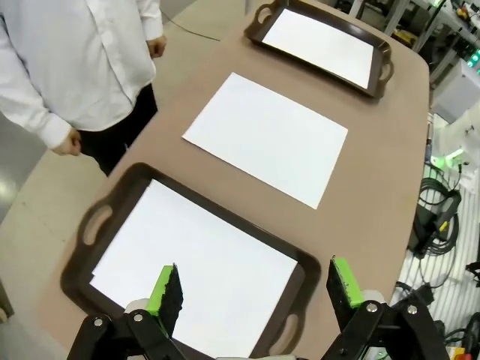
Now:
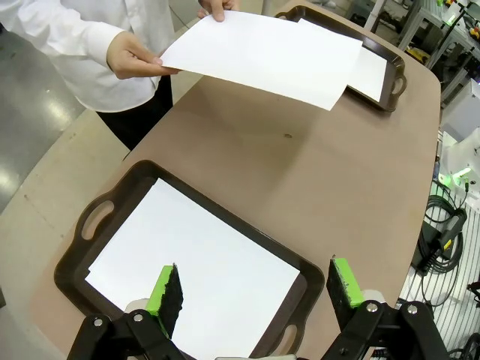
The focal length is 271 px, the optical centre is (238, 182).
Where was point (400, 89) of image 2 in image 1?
[388, 75]
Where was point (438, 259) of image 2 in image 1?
[435, 241]
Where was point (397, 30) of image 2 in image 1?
[383, 13]
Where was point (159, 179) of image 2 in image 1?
[153, 180]
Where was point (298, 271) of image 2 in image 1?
[295, 262]
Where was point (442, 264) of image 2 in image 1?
[440, 246]
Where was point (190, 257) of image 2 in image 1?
[189, 255]
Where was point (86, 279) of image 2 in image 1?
[91, 283]
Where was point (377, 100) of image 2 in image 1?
[365, 87]
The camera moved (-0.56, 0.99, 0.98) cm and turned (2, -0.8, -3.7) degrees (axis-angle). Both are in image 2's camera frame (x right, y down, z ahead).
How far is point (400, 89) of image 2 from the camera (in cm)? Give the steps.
Same point in image 1: (388, 75)
Lens distortion: too large to triangulate
Depth ≈ 61.0 cm
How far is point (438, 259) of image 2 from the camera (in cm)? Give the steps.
Same point in image 1: (435, 241)
Lens distortion: too large to triangulate
Depth ≈ 60.6 cm
